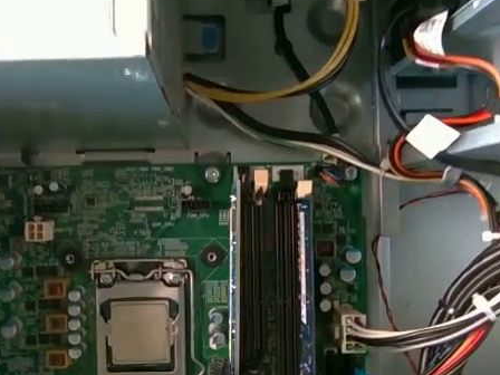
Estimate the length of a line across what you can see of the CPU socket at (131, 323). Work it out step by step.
Physical span: about 4.6 cm
Edges: (97, 323), (186, 323)
Span in the image = 186 - 97 = 89 px
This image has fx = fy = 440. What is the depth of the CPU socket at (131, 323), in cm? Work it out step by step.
Distance = focal length * physical span / span in the image = 440 * 4.6 / 89 = 22.7 cm
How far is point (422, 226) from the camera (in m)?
0.25
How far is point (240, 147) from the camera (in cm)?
24.3
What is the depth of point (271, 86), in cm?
24.6
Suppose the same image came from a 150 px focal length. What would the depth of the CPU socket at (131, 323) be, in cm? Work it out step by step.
Distance = focal length * physical span / span in the image = 150 * 4.6 / 89 = 7.8 cm
